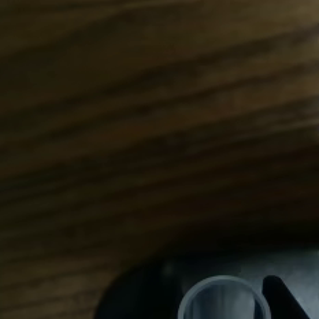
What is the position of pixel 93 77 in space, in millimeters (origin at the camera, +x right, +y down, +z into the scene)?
(-21, -27, 147)

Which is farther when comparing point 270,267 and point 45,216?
point 45,216

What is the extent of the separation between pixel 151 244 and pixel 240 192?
3.4 centimetres

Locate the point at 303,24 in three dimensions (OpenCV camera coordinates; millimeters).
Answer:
(46, -43, 134)

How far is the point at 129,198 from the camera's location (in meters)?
0.149

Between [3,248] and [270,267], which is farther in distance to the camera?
[3,248]

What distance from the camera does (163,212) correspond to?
0.148m

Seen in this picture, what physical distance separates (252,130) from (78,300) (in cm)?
8.2

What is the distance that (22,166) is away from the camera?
0.154 metres

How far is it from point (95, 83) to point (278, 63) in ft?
0.195

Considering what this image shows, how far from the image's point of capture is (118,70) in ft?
0.475

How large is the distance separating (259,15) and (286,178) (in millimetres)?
53

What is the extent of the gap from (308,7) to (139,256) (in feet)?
0.322

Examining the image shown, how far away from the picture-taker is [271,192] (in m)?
0.140

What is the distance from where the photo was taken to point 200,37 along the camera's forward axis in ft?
0.457

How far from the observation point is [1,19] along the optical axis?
0.491 ft

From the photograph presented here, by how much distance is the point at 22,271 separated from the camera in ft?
0.518

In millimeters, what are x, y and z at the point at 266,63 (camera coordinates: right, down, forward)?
(34, -30, 137)

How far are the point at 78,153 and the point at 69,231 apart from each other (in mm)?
26

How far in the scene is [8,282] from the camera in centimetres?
15.9
